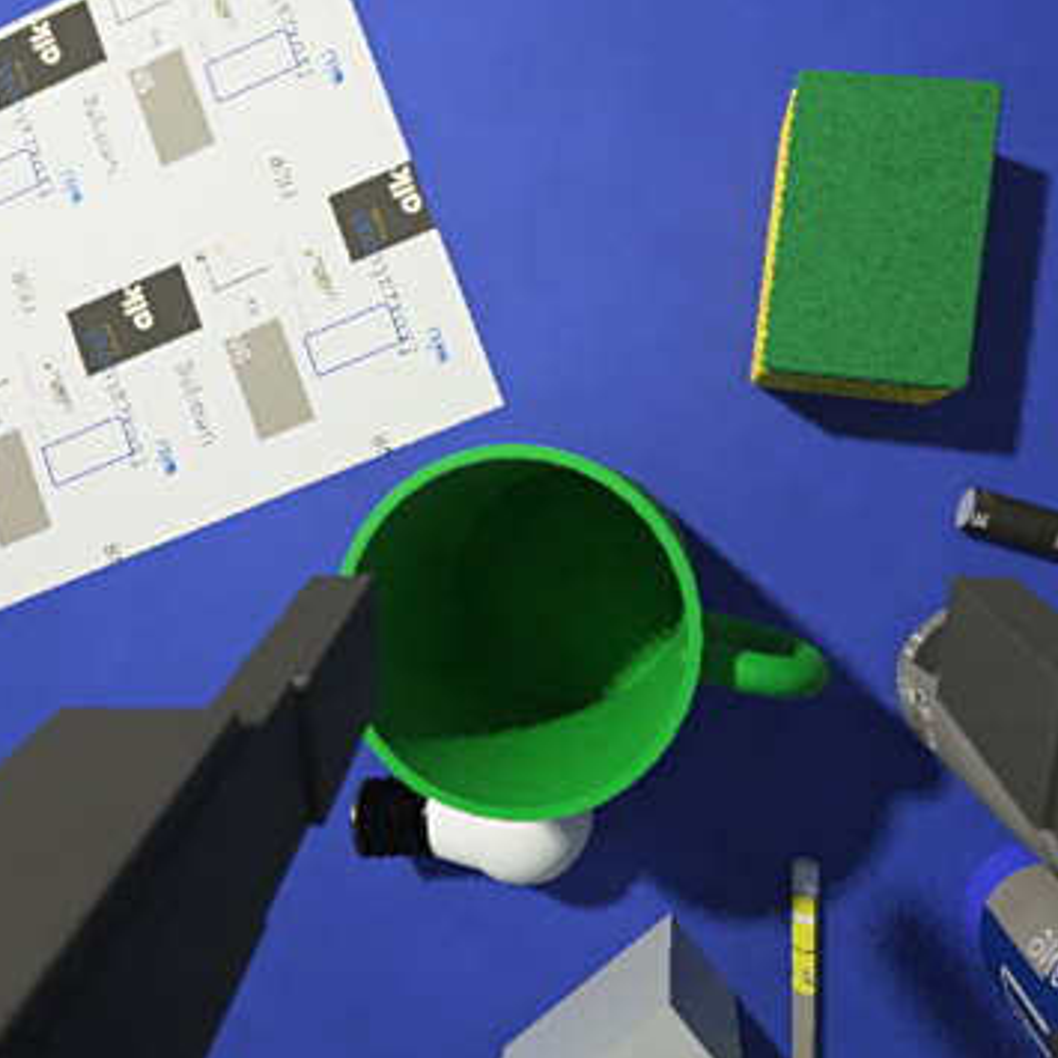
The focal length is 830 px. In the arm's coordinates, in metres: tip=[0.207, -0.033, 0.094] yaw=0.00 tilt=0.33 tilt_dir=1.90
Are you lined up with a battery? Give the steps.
Battery: at (1047, 529)
Spot straight below the gripper: (671, 554)
Gap right in the image: about 0.117 m
Gap up in the image: about 0.010 m
Image right, in the arm's axes = (cos(yaw), sin(yaw)) = (cos(0.00), sin(0.00)) = (1.000, 0.000)
Image up, in the arm's axes = (-sin(yaw), cos(yaw)) = (0.000, 1.000)
Move = gap right * image right + gap up * image up = 0.117 * (1.000, 0.000) + 0.010 * (0.000, 1.000) = (0.117, 0.010) m
Target = tip + move = (0.207, -0.033) + (0.117, 0.010) = (0.324, -0.023) m
Distance to move = sqrt(0.117^2 + 0.010^2) = 0.117 m
Lined up (within 0.02 m)? 0.117 >= 0.02, so no
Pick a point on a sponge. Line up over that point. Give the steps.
Sponge: at (877, 236)
Spot straight below the gripper: (671, 554)
Gap right in the image: about 0.060 m
Gap up in the image: about 0.096 m
Image right, in the arm's axes = (cos(yaw), sin(yaw)) = (cos(0.00), sin(0.00)) = (1.000, 0.000)
Image up, in the arm's axes = (-sin(yaw), cos(yaw)) = (0.000, 1.000)
Move = gap right * image right + gap up * image up = 0.060 * (1.000, 0.000) + 0.096 * (0.000, 1.000) = (0.060, 0.096) m
Target = tip + move = (0.207, -0.033) + (0.060, 0.096) = (0.267, 0.063) m
Distance to move = sqrt(0.060^2 + 0.096^2) = 0.113 m
Lined up already (within 0.02 m)? 0.113 >= 0.02, so no
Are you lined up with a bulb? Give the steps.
Bulb: at (463, 838)
Spot straight below the gripper: (671, 554)
Gap right in the image: about -0.063 m
Gap up in the image: about -0.085 m
Image right, in the arm's axes = (cos(yaw), sin(yaw)) = (cos(0.00), sin(0.00)) = (1.000, 0.000)
Image up, in the arm's axes = (-sin(yaw), cos(yaw)) = (0.000, 1.000)
Move = gap right * image right + gap up * image up = -0.063 * (1.000, 0.000) + (-0.085) * (0.000, 1.000) = (-0.063, -0.085) m
Target = tip + move = (0.207, -0.033) + (-0.063, -0.085) = (0.144, -0.118) m
Distance to move = sqrt((-0.063)^2 + (-0.085)^2) = 0.106 m
Lined up (within 0.02 m)? 0.106 >= 0.02, so no
